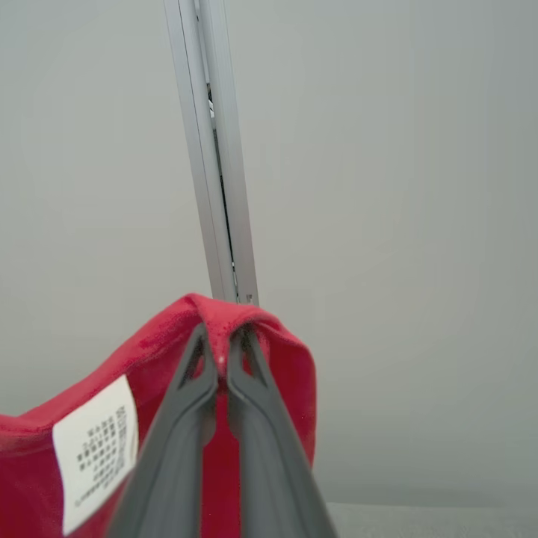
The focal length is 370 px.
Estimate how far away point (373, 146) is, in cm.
47.2
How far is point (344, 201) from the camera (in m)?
0.499
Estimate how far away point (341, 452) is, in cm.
59.5
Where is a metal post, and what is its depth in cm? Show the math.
Pixel: (211, 150)
Opposite edges: (189, 155), (241, 149)
Span in pixels = sqrt((241 - 189)**2 + (155 - 149)**2) = 52 px
True span ~ 7.4 cm
Distance from the camera = focal length * true span / span in pixels = 370 * 7.4 / 52 = 52.7 cm
